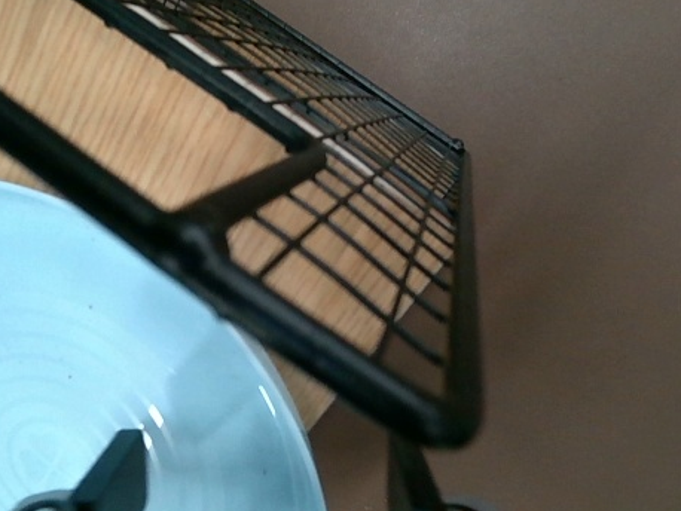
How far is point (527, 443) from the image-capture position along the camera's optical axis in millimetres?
318

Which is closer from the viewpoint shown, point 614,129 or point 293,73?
point 293,73

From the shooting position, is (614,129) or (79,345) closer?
(79,345)

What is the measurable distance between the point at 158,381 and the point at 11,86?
0.09 meters

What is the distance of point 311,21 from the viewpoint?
0.28 metres

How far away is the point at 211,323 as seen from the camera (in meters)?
0.14

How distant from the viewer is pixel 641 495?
1.025 feet

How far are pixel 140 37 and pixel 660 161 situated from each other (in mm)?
250

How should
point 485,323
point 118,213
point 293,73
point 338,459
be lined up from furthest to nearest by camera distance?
point 338,459 → point 485,323 → point 293,73 → point 118,213

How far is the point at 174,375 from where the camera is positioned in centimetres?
15.4

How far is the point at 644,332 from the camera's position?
0.29 metres

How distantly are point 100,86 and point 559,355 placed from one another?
0.25m

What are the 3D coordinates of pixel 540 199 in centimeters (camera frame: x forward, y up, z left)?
(28.4, 2.7, -9.7)

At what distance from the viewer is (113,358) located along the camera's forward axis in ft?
0.52

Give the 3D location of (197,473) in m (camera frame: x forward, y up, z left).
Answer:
(0.161, -0.062, 0.041)

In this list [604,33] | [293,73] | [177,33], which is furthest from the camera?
[604,33]

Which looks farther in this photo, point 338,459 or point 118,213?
point 338,459

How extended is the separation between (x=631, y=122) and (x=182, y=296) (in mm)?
223

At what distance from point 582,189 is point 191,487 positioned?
0.718 feet

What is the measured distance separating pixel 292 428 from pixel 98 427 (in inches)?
2.53

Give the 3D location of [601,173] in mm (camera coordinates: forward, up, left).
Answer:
(276, 39, -122)

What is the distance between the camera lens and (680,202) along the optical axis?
27.2 centimetres

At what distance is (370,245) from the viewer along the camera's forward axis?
0.448ft
